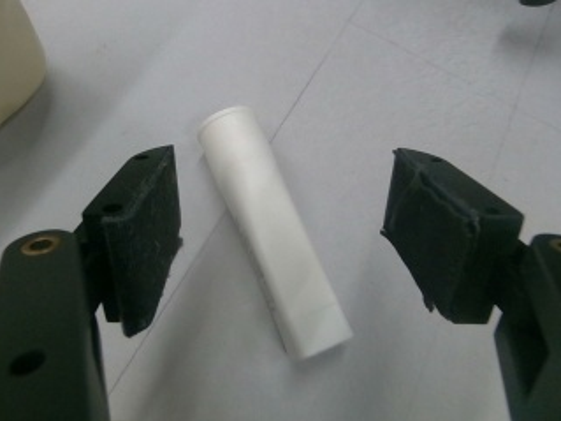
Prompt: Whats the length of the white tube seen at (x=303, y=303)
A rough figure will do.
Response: 3 inches

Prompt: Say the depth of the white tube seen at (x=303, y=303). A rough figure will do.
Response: 5 inches

